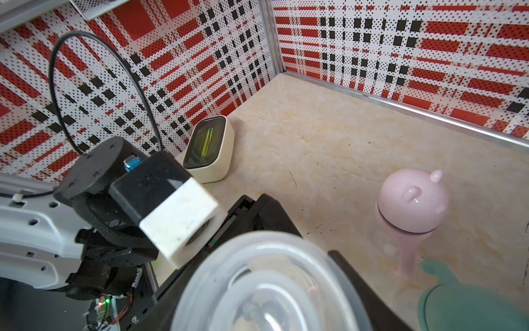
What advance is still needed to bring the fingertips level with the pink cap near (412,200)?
104 millimeters
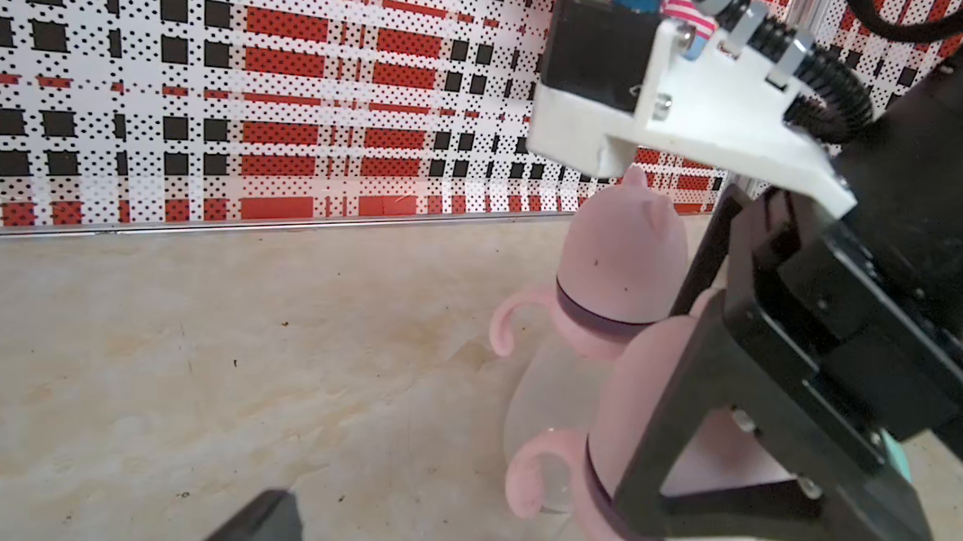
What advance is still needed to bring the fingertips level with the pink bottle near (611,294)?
160 millimeters
